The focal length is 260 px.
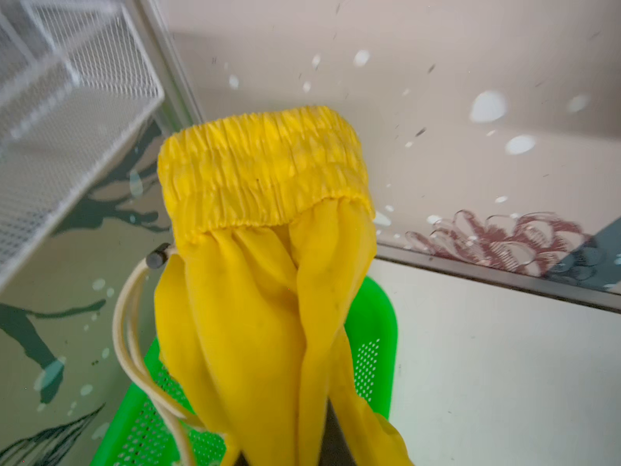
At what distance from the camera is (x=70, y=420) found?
27.7 centimetres

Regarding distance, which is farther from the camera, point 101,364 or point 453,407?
point 453,407

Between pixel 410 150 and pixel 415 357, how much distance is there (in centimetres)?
26.3

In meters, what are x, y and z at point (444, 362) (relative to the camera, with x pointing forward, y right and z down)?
(0.378, 0.182, 0.166)

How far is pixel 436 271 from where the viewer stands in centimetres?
46.2

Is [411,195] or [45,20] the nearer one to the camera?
[45,20]

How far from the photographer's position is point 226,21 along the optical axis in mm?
249

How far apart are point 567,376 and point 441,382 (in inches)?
6.33

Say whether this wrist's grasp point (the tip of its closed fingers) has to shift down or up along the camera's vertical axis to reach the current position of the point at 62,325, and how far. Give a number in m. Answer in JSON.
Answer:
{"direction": "down", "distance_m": 0.039}

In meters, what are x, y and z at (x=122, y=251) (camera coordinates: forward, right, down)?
(0.305, -0.232, 0.021)

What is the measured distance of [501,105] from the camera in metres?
0.270

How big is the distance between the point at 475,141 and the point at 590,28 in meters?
0.109

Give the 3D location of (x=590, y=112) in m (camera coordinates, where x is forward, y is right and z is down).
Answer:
(0.261, 0.259, -0.105)

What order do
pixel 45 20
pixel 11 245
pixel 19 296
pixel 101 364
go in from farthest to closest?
pixel 101 364 → pixel 19 296 → pixel 45 20 → pixel 11 245

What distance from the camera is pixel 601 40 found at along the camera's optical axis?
0.217 m

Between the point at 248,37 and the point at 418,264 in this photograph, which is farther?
the point at 418,264

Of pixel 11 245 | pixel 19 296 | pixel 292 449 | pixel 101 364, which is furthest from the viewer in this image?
pixel 101 364

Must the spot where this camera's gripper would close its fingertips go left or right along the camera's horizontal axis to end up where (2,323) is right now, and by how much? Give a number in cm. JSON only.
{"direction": "left", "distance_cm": 24.9}

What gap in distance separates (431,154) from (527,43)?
12.3cm

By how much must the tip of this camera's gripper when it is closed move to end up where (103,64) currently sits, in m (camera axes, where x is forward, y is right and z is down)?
(0.070, -0.133, -0.156)

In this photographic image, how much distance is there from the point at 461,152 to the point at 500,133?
3.8 cm

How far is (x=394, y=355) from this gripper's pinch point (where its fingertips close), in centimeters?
23.4

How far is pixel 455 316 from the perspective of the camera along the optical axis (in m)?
0.409

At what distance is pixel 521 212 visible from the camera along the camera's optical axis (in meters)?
0.372

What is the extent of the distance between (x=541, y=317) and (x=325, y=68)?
17.37 inches

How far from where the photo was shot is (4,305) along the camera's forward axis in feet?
0.650

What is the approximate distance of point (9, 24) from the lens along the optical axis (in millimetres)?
140
